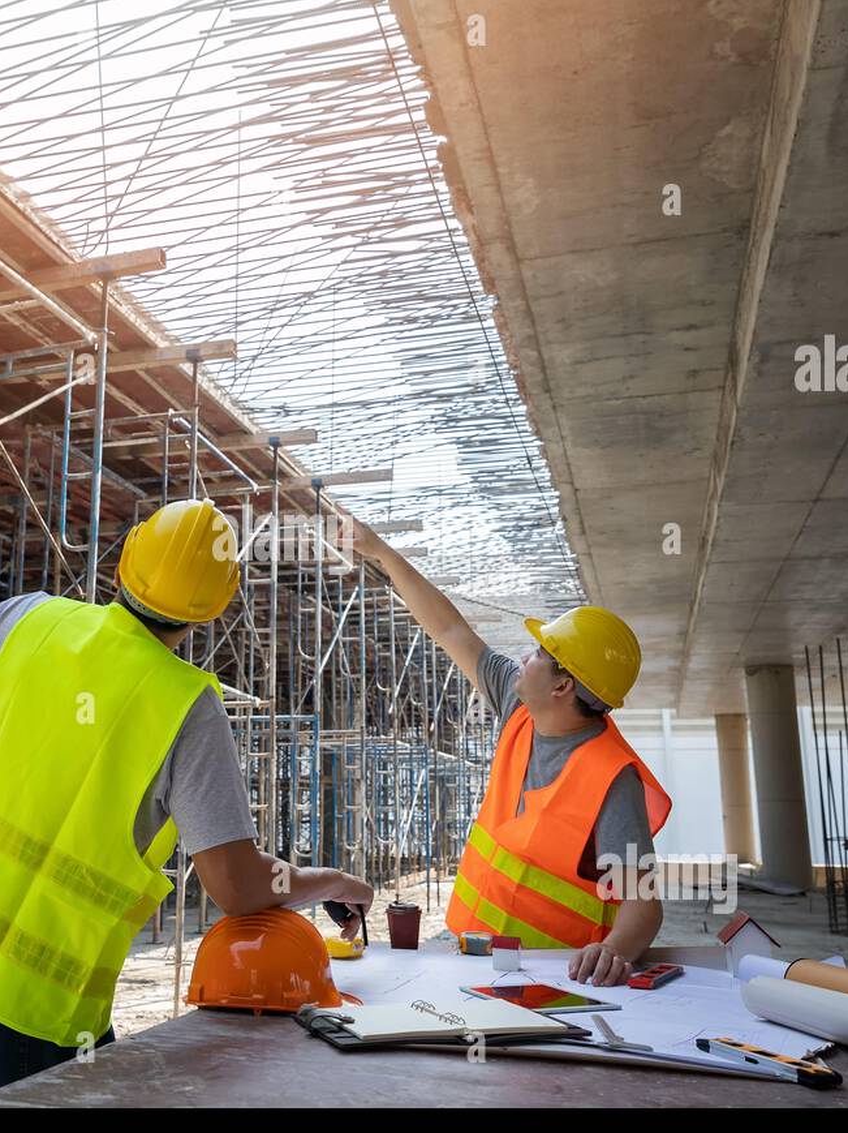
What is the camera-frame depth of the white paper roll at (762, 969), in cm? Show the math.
Edges: (736, 968), (790, 964)
Actual span across the line of sight ≈ 13.4 cm
Span in pixels = sqrt((790 - 736)^2 + (968 - 964)^2) = 54 px
Focal length ≈ 1020 px
Depth = focal length * actual span / span in pixels = 1020 * 13.4 / 54 = 253.1 cm
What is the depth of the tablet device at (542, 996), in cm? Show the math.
Edges: (466, 987), (619, 1008)
Actual span across the line of sight ≈ 36.7 cm
Span in pixels = sqrt((619 - 466)^2 + (1008 - 987)^2) = 154 px
Depth = focal length * actual span / span in pixels = 1020 * 36.7 / 154 = 243.1 cm
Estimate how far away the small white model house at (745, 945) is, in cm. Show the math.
Edges: (726, 968), (782, 949)
Actual span across the line of sight ≈ 16.6 cm
Span in pixels = sqrt((782 - 726)^2 + (968 - 949)^2) = 59 px
Depth = focal length * actual span / span in pixels = 1020 * 16.6 / 59 = 287.0 cm
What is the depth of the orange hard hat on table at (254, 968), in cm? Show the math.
Edges: (185, 998), (342, 998)
Actual span across the line of sight ≈ 34.8 cm
Span in pixels = 342 - 185 = 157 px
Depth = focal length * actual span / span in pixels = 1020 * 34.8 / 157 = 226.1 cm
